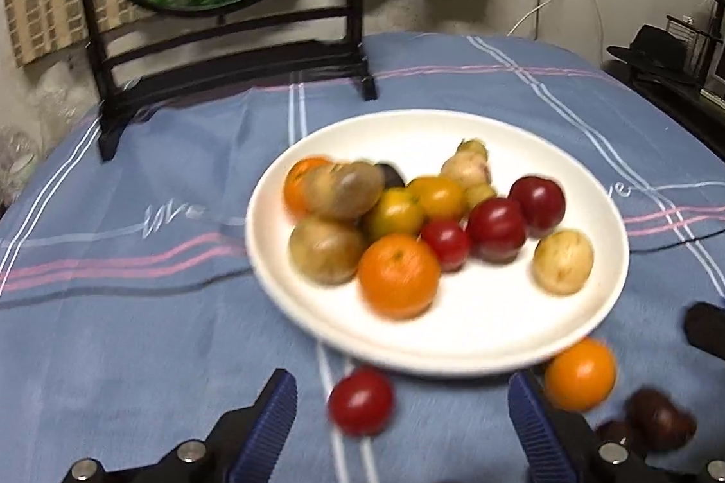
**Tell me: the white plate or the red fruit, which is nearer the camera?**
Of the white plate and the red fruit, the shallower in depth is the red fruit.

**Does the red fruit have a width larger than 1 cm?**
yep

